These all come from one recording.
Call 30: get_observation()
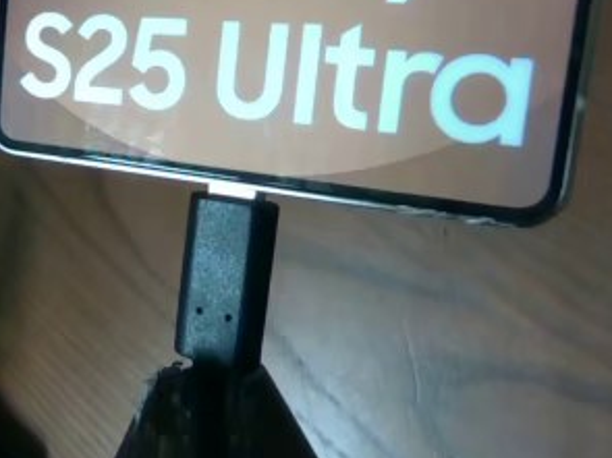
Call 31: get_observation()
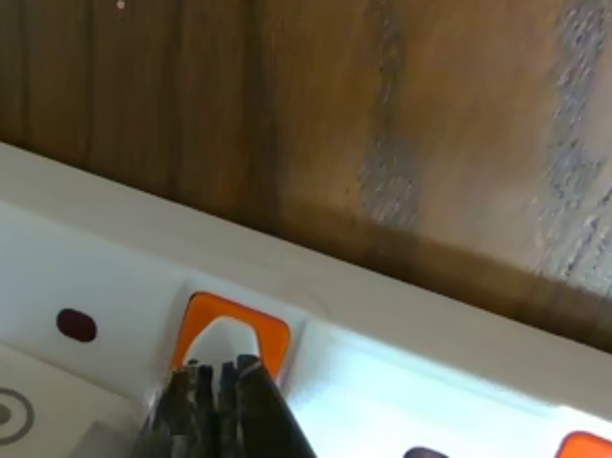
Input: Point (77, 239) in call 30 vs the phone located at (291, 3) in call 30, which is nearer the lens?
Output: phone located at (291, 3) in call 30
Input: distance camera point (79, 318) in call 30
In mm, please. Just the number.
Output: 360
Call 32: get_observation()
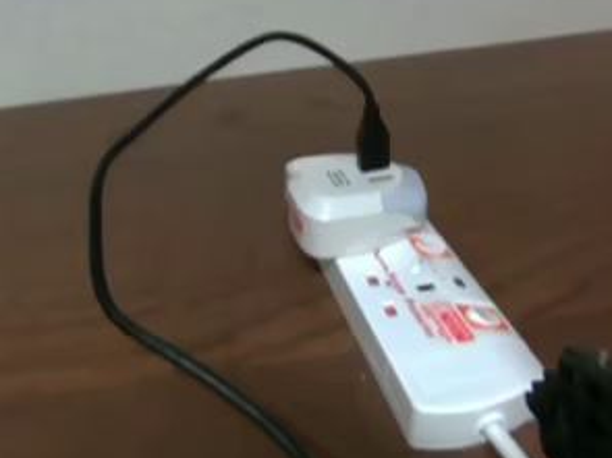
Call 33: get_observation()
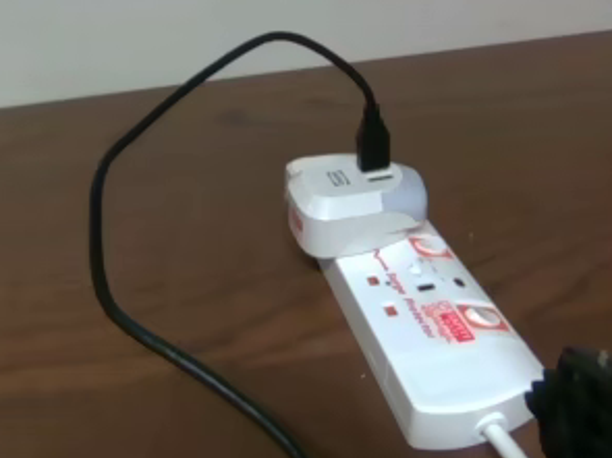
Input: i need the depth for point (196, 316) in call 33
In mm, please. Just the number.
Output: 355
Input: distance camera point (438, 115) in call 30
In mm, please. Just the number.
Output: 76
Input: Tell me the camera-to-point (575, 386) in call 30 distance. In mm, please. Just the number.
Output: 282
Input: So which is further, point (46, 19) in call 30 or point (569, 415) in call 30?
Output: point (569, 415) in call 30
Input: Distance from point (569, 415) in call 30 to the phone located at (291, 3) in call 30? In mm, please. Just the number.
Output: 248
